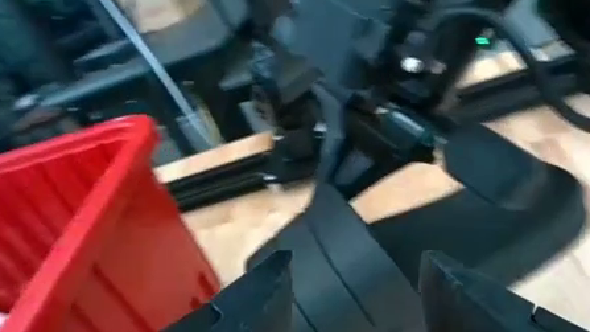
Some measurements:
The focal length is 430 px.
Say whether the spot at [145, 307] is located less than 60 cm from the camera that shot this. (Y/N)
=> Y
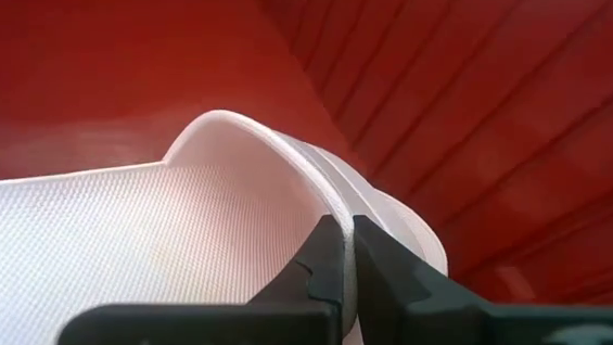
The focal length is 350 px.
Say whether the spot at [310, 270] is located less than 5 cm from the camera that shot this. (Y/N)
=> N
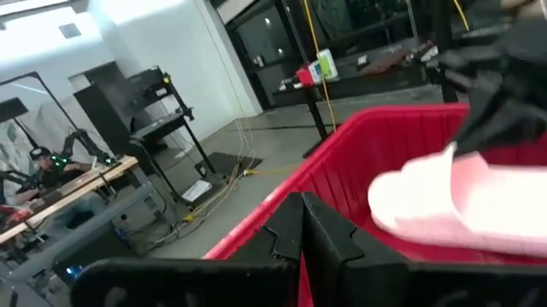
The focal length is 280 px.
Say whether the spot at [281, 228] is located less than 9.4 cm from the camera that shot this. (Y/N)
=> Y
